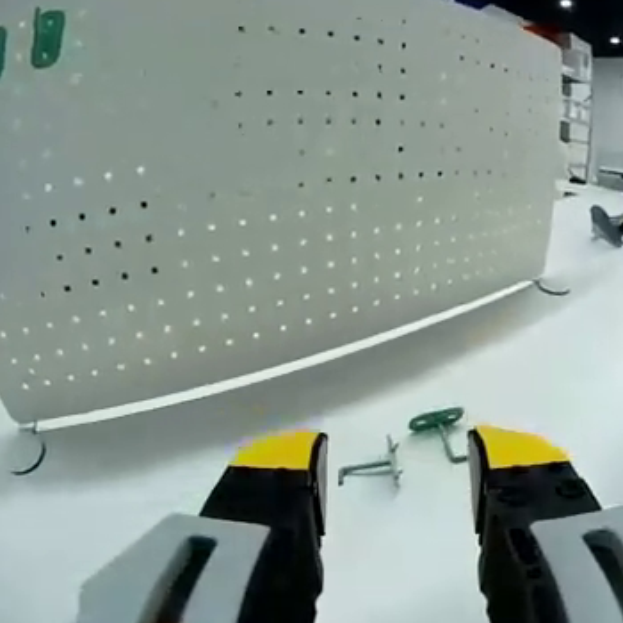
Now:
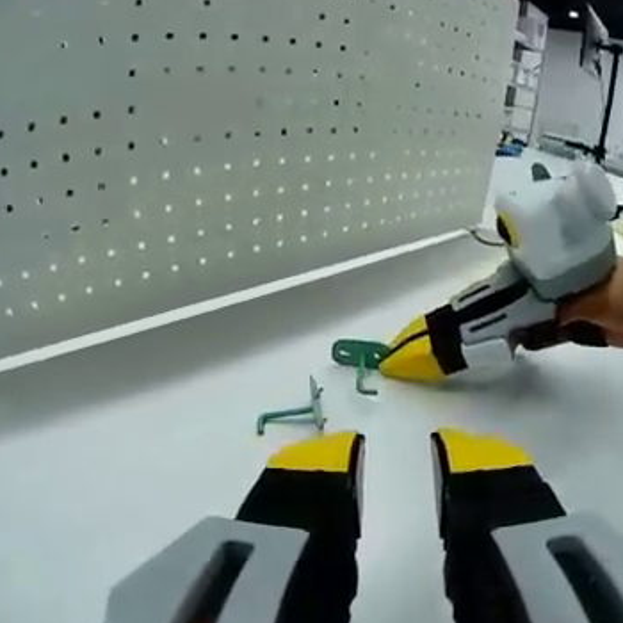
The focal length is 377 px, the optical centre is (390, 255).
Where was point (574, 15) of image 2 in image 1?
[615, 41]
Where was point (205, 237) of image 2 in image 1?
[284, 307]
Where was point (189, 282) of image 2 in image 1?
[267, 347]
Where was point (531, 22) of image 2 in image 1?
[576, 54]
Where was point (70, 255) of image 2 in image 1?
[153, 325]
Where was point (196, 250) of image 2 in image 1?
[275, 318]
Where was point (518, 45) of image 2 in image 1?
[566, 79]
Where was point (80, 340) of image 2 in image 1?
[163, 400]
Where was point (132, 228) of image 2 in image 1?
[211, 302]
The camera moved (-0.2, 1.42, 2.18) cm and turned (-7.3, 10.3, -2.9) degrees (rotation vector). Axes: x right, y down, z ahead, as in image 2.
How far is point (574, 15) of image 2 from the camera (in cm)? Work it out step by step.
In image 1: (615, 41)
Lens distortion: too large to triangulate
Estimated depth ~ 416.7 cm
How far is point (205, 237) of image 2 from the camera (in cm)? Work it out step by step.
In image 1: (284, 307)
Lens distortion: too large to triangulate
Estimated depth ~ 28.3 cm
